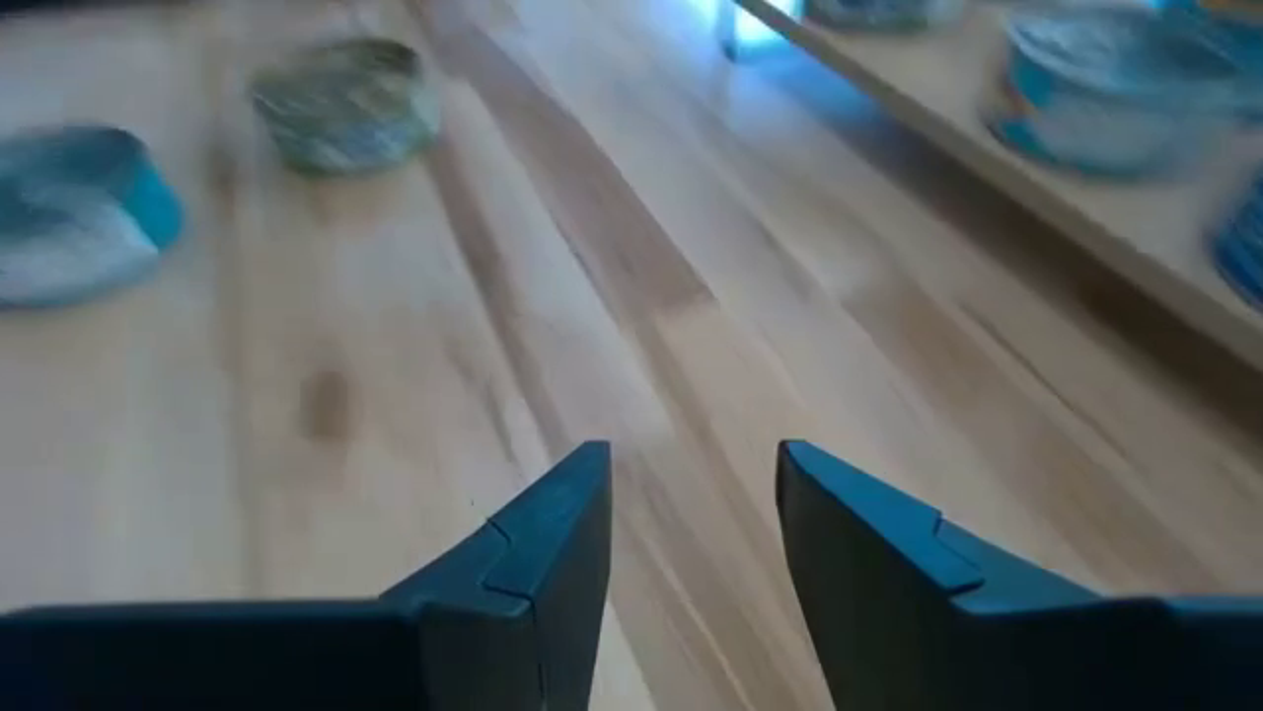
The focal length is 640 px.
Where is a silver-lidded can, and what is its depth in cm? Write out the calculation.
Position in the image: (344, 99)
Endpoints: (268, 129), (426, 86)
Size in the image = sqrt((426 - 268)^2 + (129 - 86)^2) = 164 px
Physical size: about 7.9 cm
Depth = focal length * physical size / size in the image = 640 * 7.9 / 164 = 30.8 cm
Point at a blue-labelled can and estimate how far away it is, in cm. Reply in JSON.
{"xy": [1112, 99], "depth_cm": 22.3}
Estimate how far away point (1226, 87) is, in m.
0.225
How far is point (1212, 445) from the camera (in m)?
0.220
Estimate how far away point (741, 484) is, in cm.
20.9
